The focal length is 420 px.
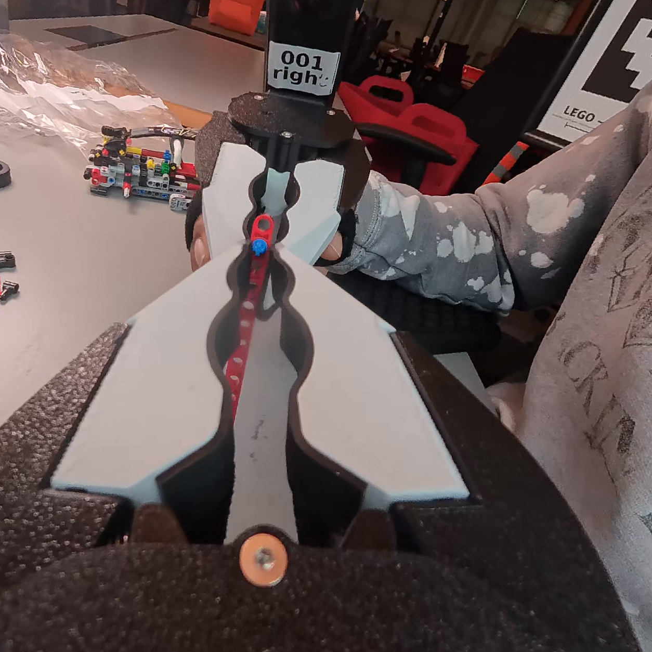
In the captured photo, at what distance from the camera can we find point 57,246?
31.8 centimetres

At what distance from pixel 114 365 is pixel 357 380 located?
0.161ft

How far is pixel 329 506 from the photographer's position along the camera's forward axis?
75mm

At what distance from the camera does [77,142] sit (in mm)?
424

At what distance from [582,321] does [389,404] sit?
27.2cm

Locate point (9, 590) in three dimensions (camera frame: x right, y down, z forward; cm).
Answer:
(-3.9, 3.2, 4.9)

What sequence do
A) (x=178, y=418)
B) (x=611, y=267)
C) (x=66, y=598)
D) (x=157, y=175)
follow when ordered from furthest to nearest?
(x=157, y=175) → (x=611, y=267) → (x=178, y=418) → (x=66, y=598)

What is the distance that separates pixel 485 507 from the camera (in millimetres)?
68

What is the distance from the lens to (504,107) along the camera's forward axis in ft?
3.726

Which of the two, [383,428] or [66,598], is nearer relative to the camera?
[66,598]

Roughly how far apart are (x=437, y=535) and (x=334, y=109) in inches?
9.45

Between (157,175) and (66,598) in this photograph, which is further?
(157,175)

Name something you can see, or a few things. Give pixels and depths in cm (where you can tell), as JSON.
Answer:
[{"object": "blue pin", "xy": [257, 248]}, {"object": "partly built model", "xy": [141, 168], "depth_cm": 42.5}, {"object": "plastic bag", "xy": [33, 93], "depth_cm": 44.2}]

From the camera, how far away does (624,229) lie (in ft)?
0.992

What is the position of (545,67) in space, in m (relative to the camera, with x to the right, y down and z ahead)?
(0.520, -0.640, 1.069)

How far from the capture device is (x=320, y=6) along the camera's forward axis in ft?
0.638

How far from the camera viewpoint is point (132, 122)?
0.525m

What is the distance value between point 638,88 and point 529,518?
0.754 m
